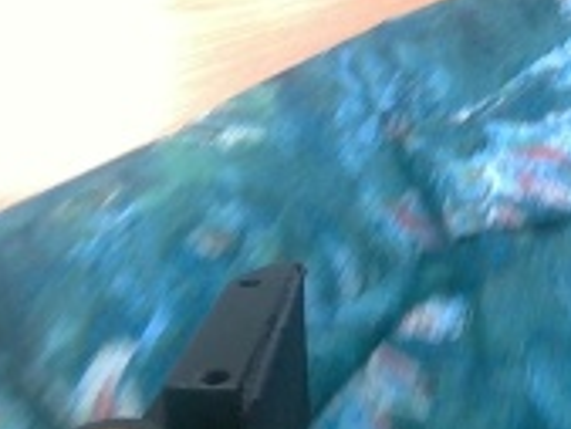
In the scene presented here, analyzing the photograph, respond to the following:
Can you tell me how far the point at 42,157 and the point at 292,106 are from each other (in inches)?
3.17

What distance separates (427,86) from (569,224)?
0.07m

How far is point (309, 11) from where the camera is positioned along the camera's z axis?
282 millimetres

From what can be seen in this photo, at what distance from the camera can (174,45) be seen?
0.27m

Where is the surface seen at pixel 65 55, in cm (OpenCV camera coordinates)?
(-7.2, -5.3, 26.8)

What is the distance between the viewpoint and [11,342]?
0.17 m

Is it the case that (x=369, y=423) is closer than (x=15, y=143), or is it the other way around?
(x=369, y=423)

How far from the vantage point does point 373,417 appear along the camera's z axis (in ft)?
0.51

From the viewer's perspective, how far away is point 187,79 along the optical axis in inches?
10.11

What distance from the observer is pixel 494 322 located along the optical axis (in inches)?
6.63

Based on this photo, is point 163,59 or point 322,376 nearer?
point 322,376

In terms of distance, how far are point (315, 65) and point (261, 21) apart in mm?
70

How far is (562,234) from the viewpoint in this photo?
0.18m

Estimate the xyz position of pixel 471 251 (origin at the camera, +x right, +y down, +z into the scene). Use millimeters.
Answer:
(47, 9, 180)

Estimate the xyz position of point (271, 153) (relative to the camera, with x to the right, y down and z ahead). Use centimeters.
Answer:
(-0.3, -1.5, 18.8)

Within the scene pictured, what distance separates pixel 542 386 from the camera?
0.512ft

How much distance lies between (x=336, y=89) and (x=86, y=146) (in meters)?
0.08

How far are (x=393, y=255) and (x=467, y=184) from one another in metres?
0.03

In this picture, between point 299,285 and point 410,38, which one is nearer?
point 299,285

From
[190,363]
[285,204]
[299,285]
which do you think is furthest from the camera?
[285,204]

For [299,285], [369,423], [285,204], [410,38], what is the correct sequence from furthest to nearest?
[410,38] > [285,204] > [369,423] > [299,285]

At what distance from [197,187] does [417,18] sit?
11.0cm

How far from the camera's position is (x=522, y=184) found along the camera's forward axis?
0.609 ft
